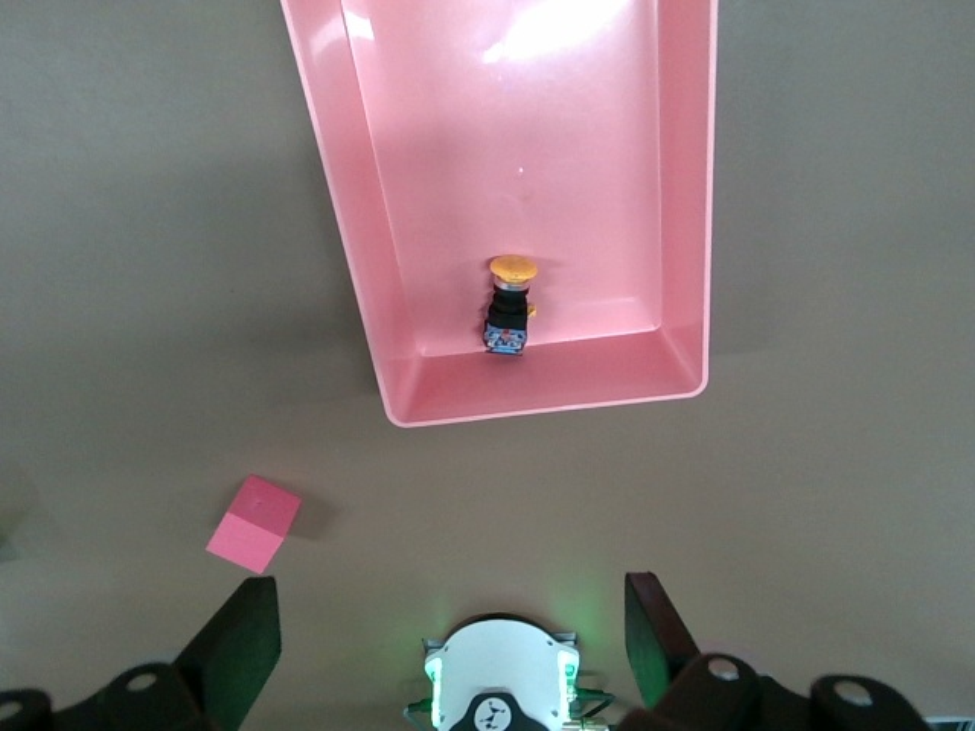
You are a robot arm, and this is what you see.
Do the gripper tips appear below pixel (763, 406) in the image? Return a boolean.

true

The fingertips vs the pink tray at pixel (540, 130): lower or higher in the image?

lower

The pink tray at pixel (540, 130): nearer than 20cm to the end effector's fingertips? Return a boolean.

false

